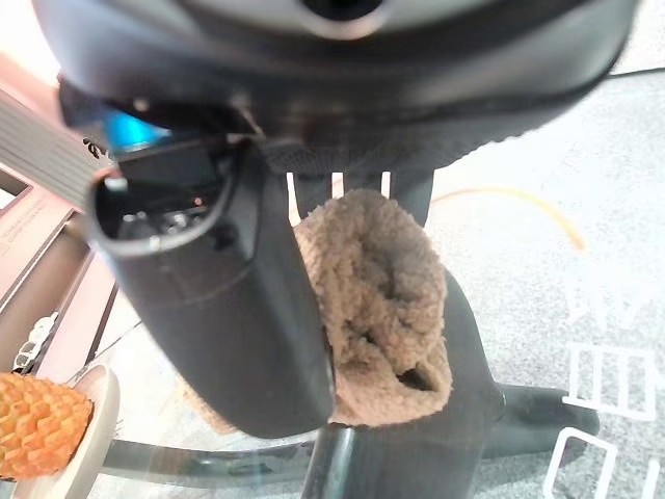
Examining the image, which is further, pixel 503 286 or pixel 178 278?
pixel 503 286

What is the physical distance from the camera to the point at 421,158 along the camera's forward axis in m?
0.07

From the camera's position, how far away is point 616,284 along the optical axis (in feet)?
0.38

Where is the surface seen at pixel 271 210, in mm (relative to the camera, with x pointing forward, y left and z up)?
(55, 11, 8)

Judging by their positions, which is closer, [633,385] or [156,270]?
[156,270]

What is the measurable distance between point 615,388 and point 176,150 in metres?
0.14

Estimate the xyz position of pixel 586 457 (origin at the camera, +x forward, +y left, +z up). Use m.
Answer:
(0.095, -0.078, -0.062)

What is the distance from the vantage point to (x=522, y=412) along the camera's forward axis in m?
0.12

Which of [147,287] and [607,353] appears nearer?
[147,287]

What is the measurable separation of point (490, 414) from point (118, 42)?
0.15 meters

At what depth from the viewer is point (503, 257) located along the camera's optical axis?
0.16m

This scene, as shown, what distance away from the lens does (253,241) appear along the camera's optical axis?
50mm

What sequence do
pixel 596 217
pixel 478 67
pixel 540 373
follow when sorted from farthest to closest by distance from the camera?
1. pixel 596 217
2. pixel 540 373
3. pixel 478 67

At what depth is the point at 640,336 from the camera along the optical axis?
0.10 m

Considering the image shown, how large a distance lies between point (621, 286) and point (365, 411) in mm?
107

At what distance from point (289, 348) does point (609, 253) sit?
14.1cm

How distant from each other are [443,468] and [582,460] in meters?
0.05

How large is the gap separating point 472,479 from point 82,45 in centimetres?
16.5

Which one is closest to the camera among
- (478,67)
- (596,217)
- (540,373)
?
(478,67)

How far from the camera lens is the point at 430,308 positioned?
81 millimetres

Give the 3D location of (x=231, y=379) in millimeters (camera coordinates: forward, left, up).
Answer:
(63, 20, -25)

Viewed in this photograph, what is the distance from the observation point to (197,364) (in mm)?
60

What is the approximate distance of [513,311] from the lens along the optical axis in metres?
0.14
